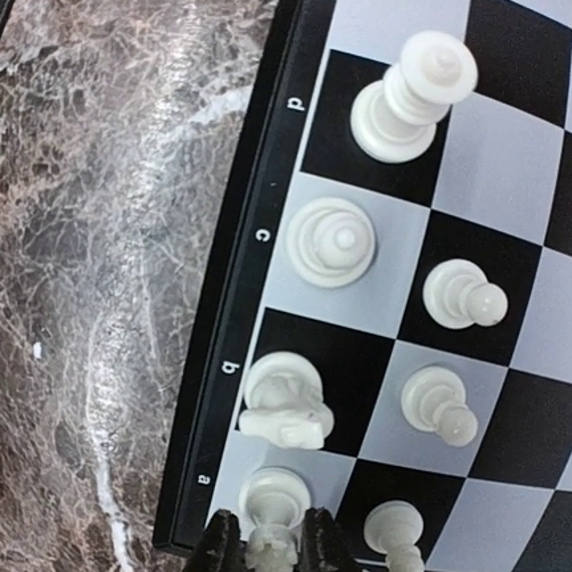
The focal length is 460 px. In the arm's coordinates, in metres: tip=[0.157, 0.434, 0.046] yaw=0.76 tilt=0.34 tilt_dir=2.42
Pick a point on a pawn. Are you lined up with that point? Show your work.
Pawn: pixel (459, 296)
Where the gripper would land: (270, 529)
Gap right in the picture ≈ 0.039 m
Gap up in the picture ≈ 0.053 m
Picture right, in the arm's axes = (cos(yaw), sin(yaw)) = (cos(0.76), sin(0.76)) = (0.725, 0.689)
Picture up, in the arm's axes = (-sin(yaw), cos(yaw)) = (-0.689, 0.725)
Move = gap right × picture right + gap up × picture up = 0.039 × (0.725, 0.689) + 0.053 × (-0.689, 0.725) = (-0.008, 0.065) m
Target = tip + move = (0.157, 0.434) + (-0.008, 0.065) = (0.149, 0.499) m
Length of the move = √((-0.008)² + 0.065²) = 0.065 m
Lined up (within 0.02 m)? 0.065 ≥ 0.02, so no
